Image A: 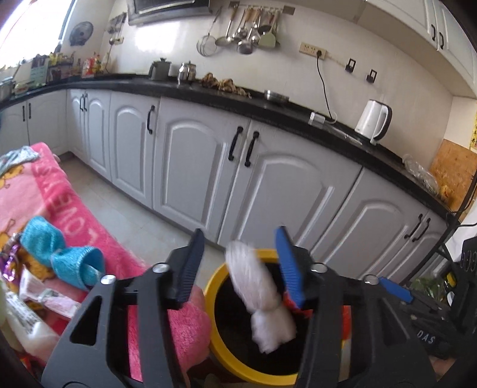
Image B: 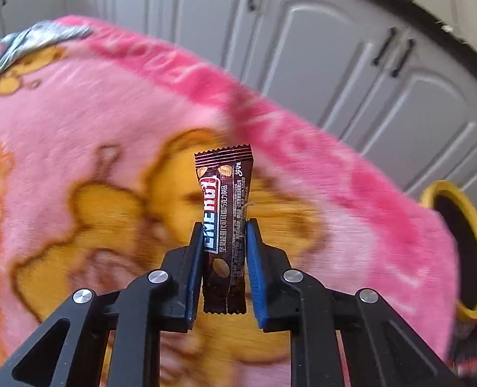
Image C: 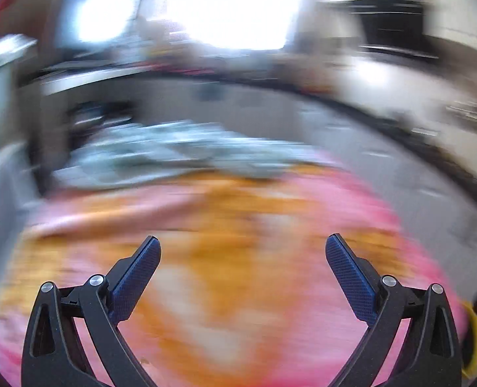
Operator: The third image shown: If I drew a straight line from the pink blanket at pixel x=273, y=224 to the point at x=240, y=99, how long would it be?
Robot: 1.365m
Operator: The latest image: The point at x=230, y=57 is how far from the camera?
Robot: 1.293m
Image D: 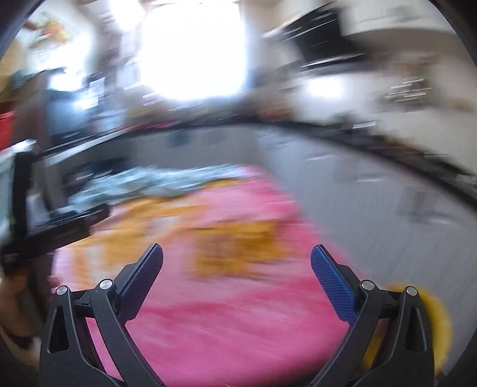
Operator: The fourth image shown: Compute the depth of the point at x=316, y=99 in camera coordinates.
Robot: 1.601m
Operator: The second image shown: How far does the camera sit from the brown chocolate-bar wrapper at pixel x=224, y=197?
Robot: 0.116m
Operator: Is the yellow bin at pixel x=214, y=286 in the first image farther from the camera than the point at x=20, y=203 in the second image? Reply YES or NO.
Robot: YES
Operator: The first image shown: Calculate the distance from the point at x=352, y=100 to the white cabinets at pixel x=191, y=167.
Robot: 0.952m
